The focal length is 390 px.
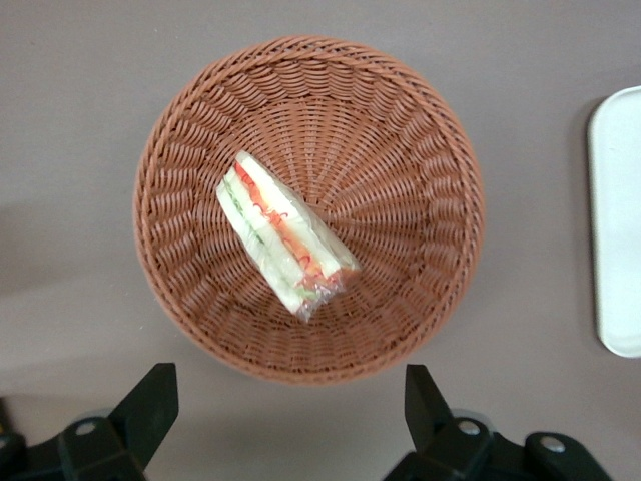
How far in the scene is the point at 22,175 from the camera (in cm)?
37.0

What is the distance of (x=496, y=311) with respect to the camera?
1.308 feet

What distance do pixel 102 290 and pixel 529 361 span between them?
1.480 feet

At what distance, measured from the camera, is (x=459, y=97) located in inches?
14.00

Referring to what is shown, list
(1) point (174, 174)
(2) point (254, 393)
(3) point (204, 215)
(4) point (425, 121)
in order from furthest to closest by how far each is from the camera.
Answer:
(2) point (254, 393)
(3) point (204, 215)
(1) point (174, 174)
(4) point (425, 121)

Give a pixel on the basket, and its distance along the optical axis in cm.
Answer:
[421, 200], 36.2 cm

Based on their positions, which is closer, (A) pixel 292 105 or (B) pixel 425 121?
(B) pixel 425 121

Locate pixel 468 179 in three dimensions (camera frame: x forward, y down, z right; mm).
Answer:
(311, -53, 116)

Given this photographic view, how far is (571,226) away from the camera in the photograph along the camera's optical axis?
14.98 inches

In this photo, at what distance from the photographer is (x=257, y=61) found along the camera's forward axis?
29.3 cm

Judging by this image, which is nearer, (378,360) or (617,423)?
(378,360)

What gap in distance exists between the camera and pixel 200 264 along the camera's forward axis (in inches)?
14.70

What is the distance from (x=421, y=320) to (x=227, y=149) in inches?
9.18

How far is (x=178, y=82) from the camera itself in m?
0.353

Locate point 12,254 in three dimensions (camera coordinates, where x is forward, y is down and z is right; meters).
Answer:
(0.386, 0.008, -0.310)

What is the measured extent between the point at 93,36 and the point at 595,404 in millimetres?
622

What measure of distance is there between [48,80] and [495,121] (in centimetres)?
41.2

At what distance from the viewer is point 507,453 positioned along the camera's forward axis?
0.100m
